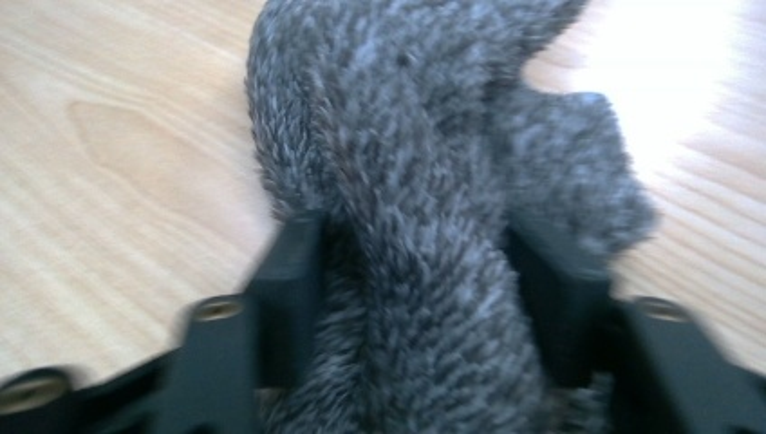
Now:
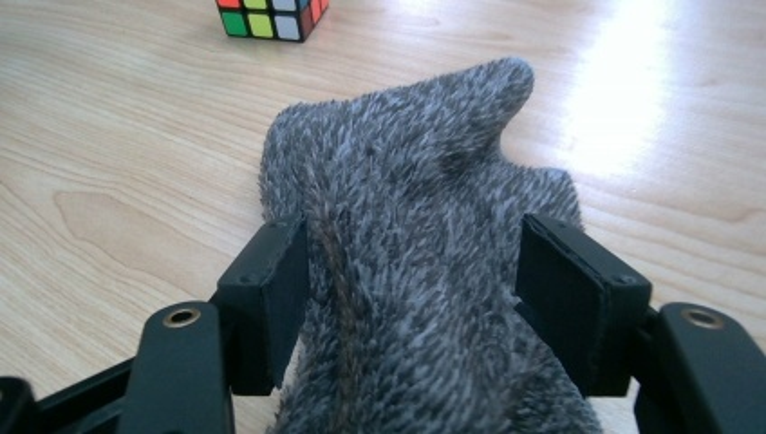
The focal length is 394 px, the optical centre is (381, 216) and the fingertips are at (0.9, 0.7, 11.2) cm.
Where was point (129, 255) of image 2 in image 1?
[163, 193]
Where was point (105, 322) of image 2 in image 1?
[135, 277]
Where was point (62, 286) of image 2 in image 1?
[80, 223]
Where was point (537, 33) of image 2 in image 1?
out of view
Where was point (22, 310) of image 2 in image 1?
[32, 248]
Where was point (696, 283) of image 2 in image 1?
out of view
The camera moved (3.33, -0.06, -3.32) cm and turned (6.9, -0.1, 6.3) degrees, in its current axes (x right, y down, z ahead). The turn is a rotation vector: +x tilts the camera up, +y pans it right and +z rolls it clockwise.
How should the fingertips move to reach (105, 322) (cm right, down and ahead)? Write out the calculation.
Same point in image 1: (135, 277)
Lens distortion: small
With the camera's turn undone = (135, 277) rotated by (-6.9, 0.1, -6.3) degrees = (139, 354)
Shift in x = 139 - 105 = 34 px
Pixels from centre = 139 - 381 = -242 px
Depth = (focal length * move right - pixels from centre * move ahead) / shift = (394 * 3.33 - (-242) * (-3.32)) / 34 = (1312.02 - 803.44) / 34 = 508.58 / 34 = 15.0 cm
Right of the camera ≈ -10.7 cm
Down from the camera ≈ 4.1 cm
Offset = (right, down, depth) - fingertips = (-10.7, 4.1, 15.0) - (0.9, 0.7, 11.2) = (-11.6, 3.4, 3.8) cm
Between the fingers? no
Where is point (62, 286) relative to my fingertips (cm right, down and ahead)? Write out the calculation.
Same point in image 1: (80, 223)
Lens distortion: small
With the camera's turn undone = (80, 223) rotated by (-6.9, 0.1, -6.3) degrees = (82, 304)
Shift in x = 82 - 62 = 20 px
Pixels from centre = 82 - 381 = -299 px
Depth = (focal length * move right - pixels from centre * move ahead) / shift = (394 * 3.33 - (-299) * (-3.32)) / 20 = (1312.02 - 992.68) / 20 = 319.34 / 20 = 16.0 cm
Right of the camera ≈ -13.2 cm
Down from the camera ≈ 2.8 cm
Offset = (right, down, depth) - fingertips = (-13.2, 2.8, 16.0) - (0.9, 0.7, 11.2) = (-14.1, 2.1, 4.8) cm
Between the fingers? no
